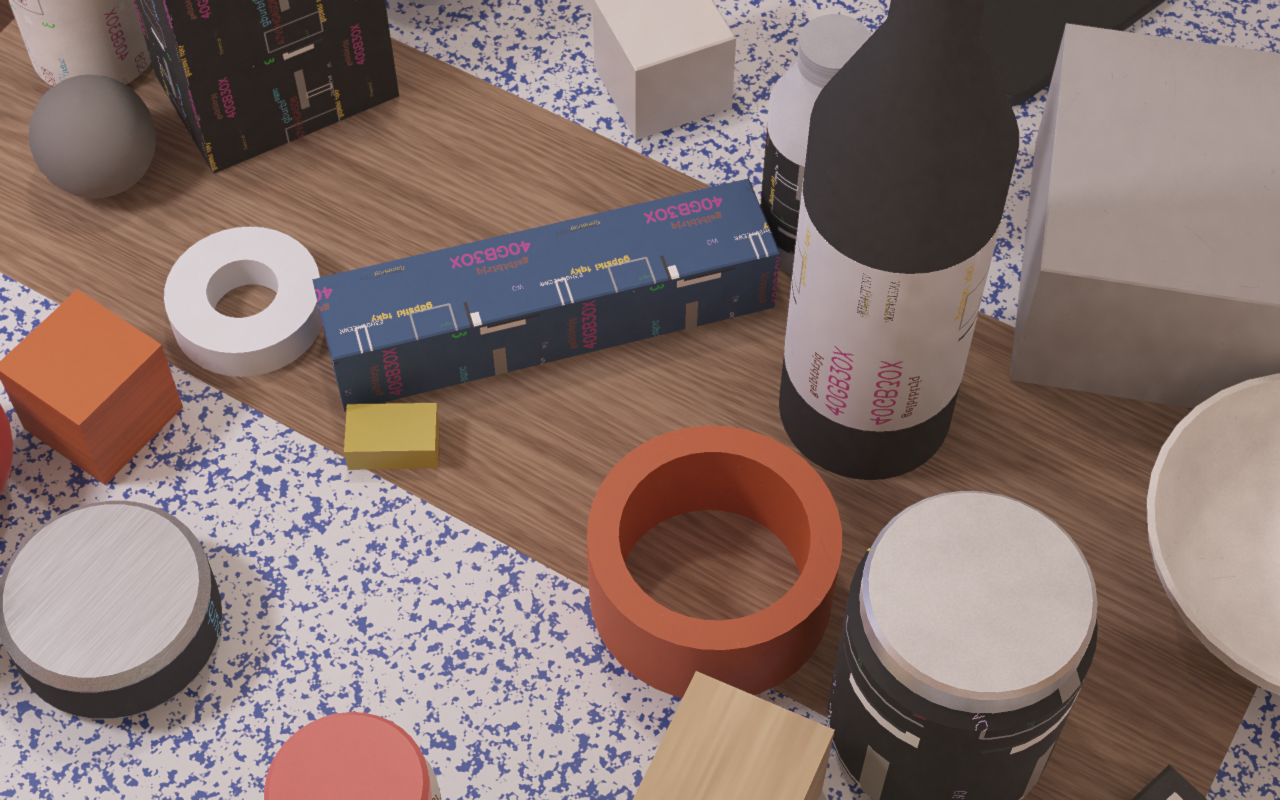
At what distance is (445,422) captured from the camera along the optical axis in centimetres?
88.6

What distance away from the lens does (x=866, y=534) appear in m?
0.86

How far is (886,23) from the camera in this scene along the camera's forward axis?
2.259ft

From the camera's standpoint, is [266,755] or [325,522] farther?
[325,522]

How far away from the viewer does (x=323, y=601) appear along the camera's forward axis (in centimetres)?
83.9

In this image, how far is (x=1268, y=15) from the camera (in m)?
1.02

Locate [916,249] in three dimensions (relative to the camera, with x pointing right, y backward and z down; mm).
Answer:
(100, -731, -54)

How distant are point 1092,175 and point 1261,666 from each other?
21.4 centimetres

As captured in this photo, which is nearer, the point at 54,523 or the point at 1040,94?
the point at 54,523

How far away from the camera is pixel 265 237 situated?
3.005 feet

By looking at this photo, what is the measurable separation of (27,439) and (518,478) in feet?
0.70

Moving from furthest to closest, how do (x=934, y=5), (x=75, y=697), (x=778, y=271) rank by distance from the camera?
(x=778, y=271), (x=75, y=697), (x=934, y=5)

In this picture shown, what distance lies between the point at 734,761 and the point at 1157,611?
0.21 metres

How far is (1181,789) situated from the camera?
78.0cm

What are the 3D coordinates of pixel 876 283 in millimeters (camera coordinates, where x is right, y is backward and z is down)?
(88, -752, -43)

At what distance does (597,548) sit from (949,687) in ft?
0.55

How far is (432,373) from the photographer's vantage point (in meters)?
0.88
